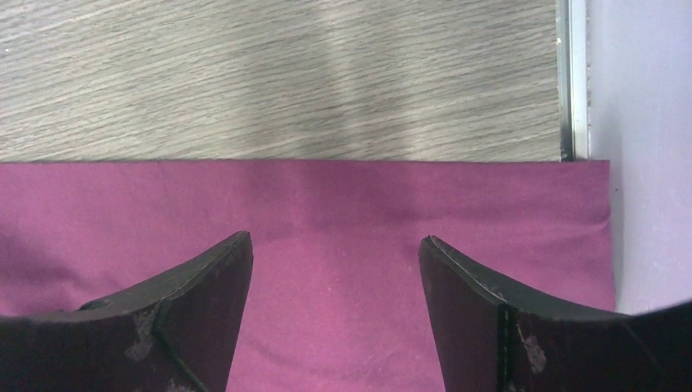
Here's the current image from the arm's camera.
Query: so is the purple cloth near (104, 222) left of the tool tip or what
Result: Yes.
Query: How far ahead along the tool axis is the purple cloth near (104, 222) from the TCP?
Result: Approximately 3 centimeters.
